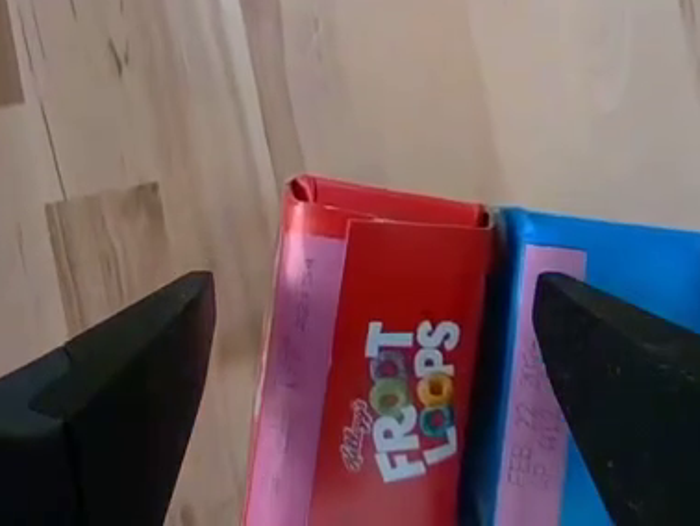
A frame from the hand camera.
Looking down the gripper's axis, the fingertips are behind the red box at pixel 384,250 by 0.5 cm.
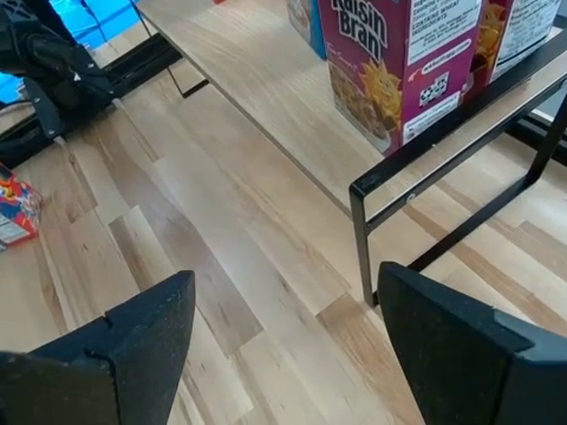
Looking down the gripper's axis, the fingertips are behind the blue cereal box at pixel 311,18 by 22.4 cm.
